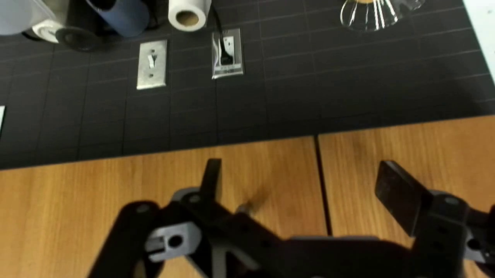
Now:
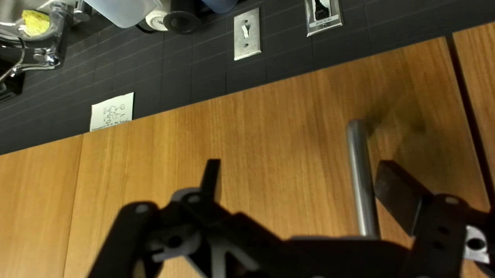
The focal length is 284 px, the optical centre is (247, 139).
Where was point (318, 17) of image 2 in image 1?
[223, 63]
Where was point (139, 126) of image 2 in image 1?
[13, 179]
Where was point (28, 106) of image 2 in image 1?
out of view
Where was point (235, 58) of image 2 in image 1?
[138, 87]
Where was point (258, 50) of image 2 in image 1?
[163, 83]
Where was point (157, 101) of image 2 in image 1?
[37, 120]
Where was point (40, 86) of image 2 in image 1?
out of view
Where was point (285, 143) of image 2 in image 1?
hidden
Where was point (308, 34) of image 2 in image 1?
[212, 77]
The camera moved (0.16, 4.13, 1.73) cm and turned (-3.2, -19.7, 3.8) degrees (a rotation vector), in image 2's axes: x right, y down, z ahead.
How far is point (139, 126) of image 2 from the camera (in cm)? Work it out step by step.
Same point in image 1: (13, 179)
Lens distortion: small
With the camera's turn undone = (13, 179) rotated by (3.2, 19.7, -3.8) degrees = (148, 167)
Parallax in y = 167 - 126 = 41 px
Pixels from centre = 167 - 139 = 28 px
Depth = (focal length * move down - pixels from centre * move ahead) / parallax = (284 * 4.13 - 28 * 1.73) / 41 = (1172.92 - 48.44) / 41 = 1124.48 / 41 = 27.4 cm
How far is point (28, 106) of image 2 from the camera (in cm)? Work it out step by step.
Same point in image 1: out of view, so can't triangulate
Depth by eye: about 106.4 cm
